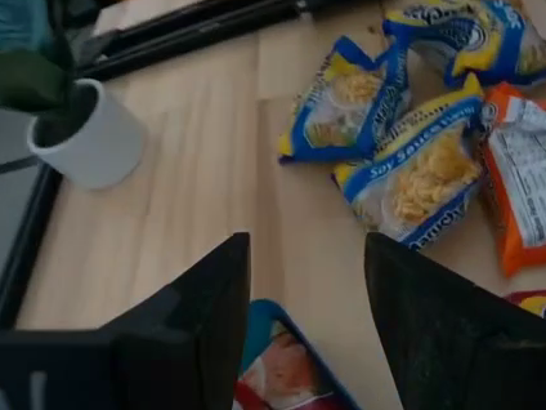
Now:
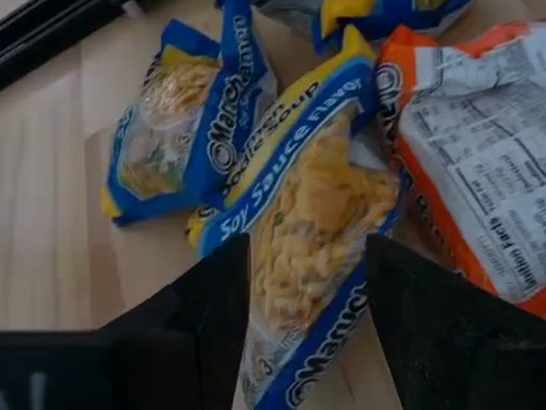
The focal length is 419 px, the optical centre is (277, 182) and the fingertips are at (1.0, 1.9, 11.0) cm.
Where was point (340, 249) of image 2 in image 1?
[446, 189]
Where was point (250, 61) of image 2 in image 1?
[401, 79]
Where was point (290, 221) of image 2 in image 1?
[422, 170]
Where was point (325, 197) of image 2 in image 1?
[445, 162]
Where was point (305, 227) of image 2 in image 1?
[430, 175]
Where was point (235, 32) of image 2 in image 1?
[397, 60]
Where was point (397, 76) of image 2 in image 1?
[494, 110]
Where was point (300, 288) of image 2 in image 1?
[420, 204]
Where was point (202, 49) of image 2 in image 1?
[357, 59]
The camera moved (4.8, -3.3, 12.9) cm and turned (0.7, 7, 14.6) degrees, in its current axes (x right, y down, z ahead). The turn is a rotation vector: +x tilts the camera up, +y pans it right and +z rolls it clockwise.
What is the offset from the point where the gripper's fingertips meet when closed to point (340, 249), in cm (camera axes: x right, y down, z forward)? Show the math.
In image 1: (446, 189)
Lens distortion: small
With the camera's turn undone = (446, 189) rotated by (-0.7, -7, -14.6) degrees = (387, 159)
Disparity in y = 159 - 249 = -90 px
Pixels from centre = 159 - 182 = -23 px
Depth = (focal length * move down - pixels from centre * move ahead) / disparity = (419 * (-3.3) - (-23) * 12.9) / (-90) = (-1382.7 - (-296.7)) / (-90) = -1086 / (-90) = 12.1 cm
Right of the camera = (x - centre x) * depth / focal length = (340 - 277) * 12.1 / 419 = 1.8 cm
Down from the camera = (y - centre y) * depth / focal length = (249 - 182) * 12.1 / 419 = 1.9 cm
Offset = (right, down, depth) - fingertips = (1.8, 1.9, 12.1) - (1.0, 1.9, 11.0) = (0.8, 0.0, 1.1) cm
If I closed now, would that point be between the fingertips? maybe
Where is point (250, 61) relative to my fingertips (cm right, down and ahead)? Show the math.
In image 1: (401, 79)
Lens distortion: small
With the camera's turn undone = (401, 79) rotated by (-0.7, -7, -14.6) degrees = (319, 66)
Disparity in x = 319 - 250 = 69 px
Pixels from centre = 319 - 277 = 42 px
Depth = (focal length * move right - pixels from centre * move ahead) / disparity = (419 * 4.8 - 42 * 12.9) / 69 = (2011.2 - 541.8) / 69 = 1469.4 / 69 = 21.3 cm
Right of the camera = (x - centre x) * depth / focal length = (250 - 277) * 21.3 / 419 = -1.4 cm
Down from the camera = (y - centre y) * depth / focal length = (61 - 182) * 21.3 / 419 = -6.2 cm
Offset = (right, down, depth) - fingertips = (-1.4, -6.2, 21.3) - (1.0, 1.9, 11.0) = (-2.4, -8.1, 10.3) cm
If I closed now, would that point be between the fingertips? no
